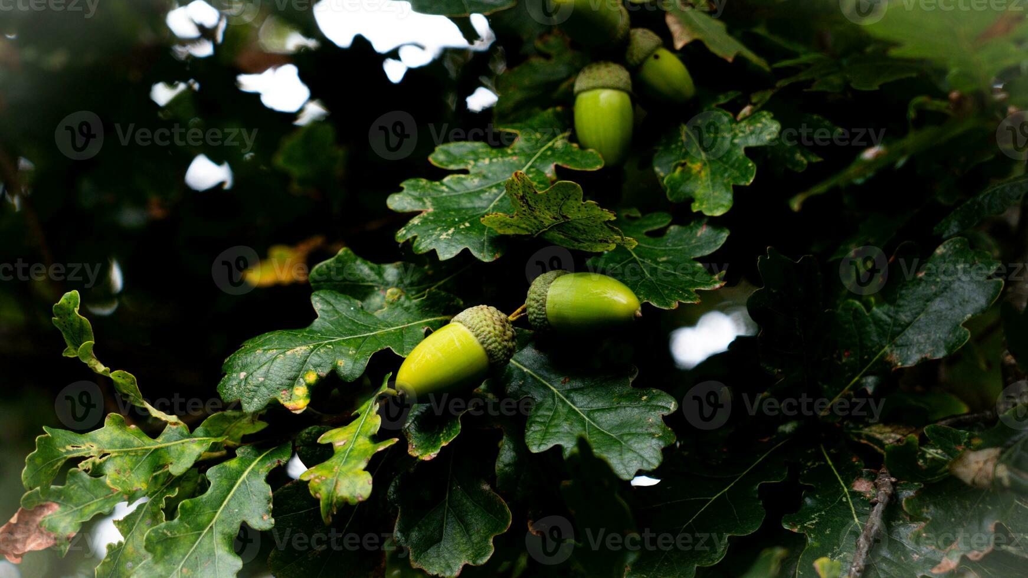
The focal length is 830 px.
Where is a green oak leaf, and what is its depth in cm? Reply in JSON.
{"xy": [327, 348], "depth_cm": 18.9}
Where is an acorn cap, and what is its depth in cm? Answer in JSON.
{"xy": [490, 332], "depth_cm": 18.8}
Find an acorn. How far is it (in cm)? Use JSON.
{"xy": [458, 353], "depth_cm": 18.2}
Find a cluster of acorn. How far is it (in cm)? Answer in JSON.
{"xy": [497, 331], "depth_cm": 18.9}
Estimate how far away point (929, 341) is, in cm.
20.3
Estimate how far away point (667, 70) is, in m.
0.23
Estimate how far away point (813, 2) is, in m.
0.26
